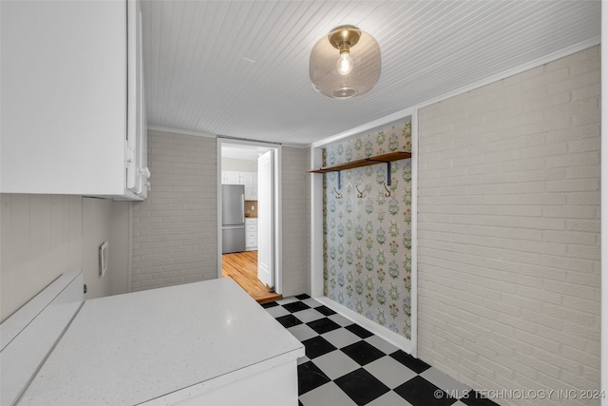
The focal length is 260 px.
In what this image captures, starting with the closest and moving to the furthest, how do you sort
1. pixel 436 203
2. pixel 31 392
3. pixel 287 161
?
1. pixel 31 392
2. pixel 436 203
3. pixel 287 161

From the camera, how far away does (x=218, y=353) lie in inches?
34.0

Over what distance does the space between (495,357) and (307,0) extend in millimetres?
2364

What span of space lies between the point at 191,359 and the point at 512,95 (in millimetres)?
2218

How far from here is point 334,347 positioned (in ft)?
8.02

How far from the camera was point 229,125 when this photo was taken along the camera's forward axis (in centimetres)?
280

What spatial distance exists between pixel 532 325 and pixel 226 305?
71.2 inches

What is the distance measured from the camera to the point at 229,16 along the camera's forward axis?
117 cm

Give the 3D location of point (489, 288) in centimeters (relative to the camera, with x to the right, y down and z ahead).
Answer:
(126, 58, 175)

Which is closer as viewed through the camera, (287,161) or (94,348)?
(94,348)

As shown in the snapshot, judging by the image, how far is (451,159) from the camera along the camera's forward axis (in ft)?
6.41

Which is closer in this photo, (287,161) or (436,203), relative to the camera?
(436,203)

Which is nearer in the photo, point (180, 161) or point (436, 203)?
point (436, 203)

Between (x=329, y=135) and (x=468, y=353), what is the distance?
8.32 ft

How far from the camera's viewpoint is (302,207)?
380 cm

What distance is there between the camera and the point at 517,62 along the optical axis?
5.11ft

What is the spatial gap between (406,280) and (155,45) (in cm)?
264

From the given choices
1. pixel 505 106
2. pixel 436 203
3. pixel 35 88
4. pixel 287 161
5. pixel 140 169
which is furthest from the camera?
pixel 287 161

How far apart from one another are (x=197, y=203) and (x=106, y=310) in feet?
6.54

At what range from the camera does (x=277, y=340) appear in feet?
3.08

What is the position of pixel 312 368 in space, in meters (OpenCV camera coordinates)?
(0.07, 1.38, 2.15)

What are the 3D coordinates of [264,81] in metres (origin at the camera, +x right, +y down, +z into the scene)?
(-0.27, -0.84, 1.79)

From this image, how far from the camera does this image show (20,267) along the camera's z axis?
30.3 inches
